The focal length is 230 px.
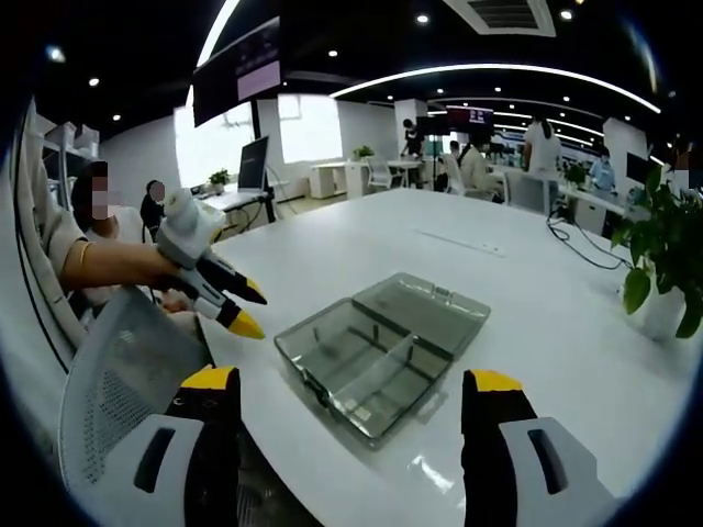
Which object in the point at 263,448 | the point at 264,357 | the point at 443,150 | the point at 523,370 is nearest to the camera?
the point at 263,448

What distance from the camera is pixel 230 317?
0.24 metres

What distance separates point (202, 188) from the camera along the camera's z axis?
2.58m

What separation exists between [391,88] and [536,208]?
15.880ft

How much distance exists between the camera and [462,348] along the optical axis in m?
0.22

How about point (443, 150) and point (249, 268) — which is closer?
point (249, 268)

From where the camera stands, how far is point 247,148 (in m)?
0.91

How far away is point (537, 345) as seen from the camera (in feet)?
0.76

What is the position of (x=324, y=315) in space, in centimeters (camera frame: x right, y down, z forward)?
(-3.4, 5.8, 28.2)

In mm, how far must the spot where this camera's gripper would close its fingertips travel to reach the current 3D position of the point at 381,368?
102

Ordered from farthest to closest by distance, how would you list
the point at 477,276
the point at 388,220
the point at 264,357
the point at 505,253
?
the point at 388,220
the point at 505,253
the point at 477,276
the point at 264,357

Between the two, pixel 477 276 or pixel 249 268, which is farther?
pixel 249 268

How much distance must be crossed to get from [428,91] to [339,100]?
218.6 centimetres

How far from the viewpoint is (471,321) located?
264 millimetres

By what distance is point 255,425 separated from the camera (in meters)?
0.19

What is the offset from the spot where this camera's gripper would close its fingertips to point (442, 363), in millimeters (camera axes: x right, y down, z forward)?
(89, 36, 87)

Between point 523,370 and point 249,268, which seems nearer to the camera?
point 523,370

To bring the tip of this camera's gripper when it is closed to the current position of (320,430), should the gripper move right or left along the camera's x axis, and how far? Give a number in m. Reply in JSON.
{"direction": "left", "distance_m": 0.035}

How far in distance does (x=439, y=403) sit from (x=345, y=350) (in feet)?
0.43

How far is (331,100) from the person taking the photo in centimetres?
450.8

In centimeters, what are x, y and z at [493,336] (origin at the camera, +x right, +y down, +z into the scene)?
(19.4, 9.3, 26.6)

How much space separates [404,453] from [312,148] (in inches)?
215.09

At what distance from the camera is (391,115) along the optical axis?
17.959ft

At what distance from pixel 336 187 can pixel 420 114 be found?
111.10 inches

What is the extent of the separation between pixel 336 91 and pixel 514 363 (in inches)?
240.02

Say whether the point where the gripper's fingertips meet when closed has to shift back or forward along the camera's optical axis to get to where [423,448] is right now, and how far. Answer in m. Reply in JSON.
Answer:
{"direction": "forward", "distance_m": 0.032}

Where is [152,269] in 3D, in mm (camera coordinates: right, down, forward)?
(-236, 1, 200)
